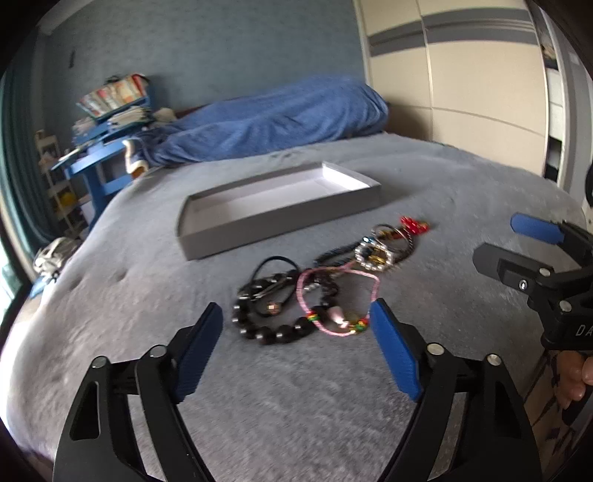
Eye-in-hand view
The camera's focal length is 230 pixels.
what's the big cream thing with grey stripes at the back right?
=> a wardrobe
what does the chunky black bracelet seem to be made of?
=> it seems to be made of round, shiny black beads.
The red bead charm @ (411, 224) or the spot at (180, 372), which one's closer?
=> The spot at (180, 372), I think.
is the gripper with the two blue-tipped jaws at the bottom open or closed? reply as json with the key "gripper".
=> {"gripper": "open"}
